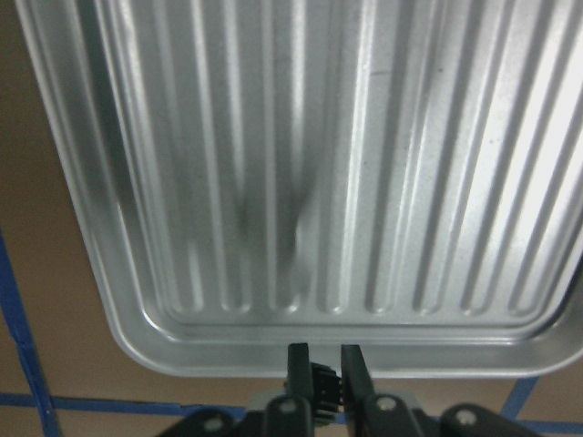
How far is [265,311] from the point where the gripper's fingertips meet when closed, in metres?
0.034

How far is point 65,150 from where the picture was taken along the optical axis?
133 millimetres

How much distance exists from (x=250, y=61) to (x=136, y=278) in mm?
96

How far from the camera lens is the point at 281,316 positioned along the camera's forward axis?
0.179 meters

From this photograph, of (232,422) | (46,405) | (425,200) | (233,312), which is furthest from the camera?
(46,405)

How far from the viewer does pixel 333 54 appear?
4.95 inches

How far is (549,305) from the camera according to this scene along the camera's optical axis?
6.92 inches

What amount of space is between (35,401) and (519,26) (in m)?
0.259

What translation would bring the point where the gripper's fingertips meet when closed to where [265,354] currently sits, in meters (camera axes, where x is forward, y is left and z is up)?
(0.018, 0.024, 0.000)

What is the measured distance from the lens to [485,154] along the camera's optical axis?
0.142 meters

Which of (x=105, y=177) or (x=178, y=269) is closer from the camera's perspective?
(x=105, y=177)

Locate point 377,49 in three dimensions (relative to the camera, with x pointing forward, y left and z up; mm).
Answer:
(125, -25, 50)

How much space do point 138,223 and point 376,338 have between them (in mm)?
109

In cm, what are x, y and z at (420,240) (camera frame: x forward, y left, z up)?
(15.9, -4.8, -0.8)

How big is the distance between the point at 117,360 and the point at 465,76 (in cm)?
18.5

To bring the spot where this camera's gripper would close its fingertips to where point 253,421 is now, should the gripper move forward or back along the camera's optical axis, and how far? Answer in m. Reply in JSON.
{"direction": "back", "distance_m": 0.046}

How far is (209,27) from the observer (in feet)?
0.400

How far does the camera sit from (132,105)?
13.3 centimetres

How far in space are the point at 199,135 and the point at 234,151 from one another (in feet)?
0.040

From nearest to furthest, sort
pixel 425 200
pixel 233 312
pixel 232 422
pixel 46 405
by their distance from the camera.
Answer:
pixel 232 422, pixel 425 200, pixel 233 312, pixel 46 405

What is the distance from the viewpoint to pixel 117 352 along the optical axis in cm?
19.3

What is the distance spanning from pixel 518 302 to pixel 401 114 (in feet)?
0.323

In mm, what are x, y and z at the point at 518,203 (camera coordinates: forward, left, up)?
(151, -80, 5)

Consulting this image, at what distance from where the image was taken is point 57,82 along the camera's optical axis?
123mm

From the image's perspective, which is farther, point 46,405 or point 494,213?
point 46,405

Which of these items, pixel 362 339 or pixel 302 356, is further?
pixel 362 339

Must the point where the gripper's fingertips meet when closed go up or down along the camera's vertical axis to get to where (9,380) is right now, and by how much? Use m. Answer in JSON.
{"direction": "down", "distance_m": 0.020}
